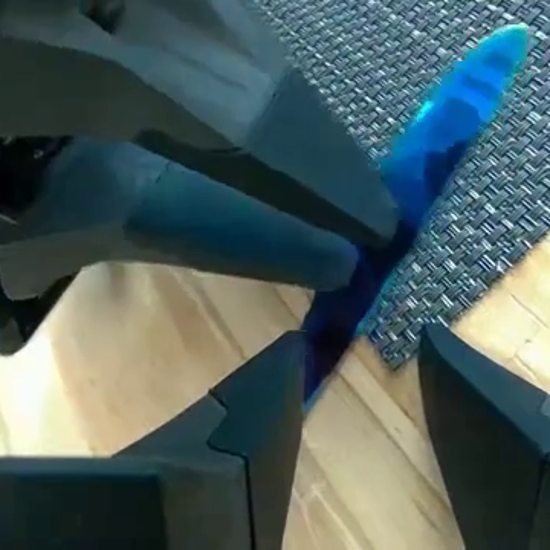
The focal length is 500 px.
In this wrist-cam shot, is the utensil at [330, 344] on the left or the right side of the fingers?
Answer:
left
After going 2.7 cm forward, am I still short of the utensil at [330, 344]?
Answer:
no
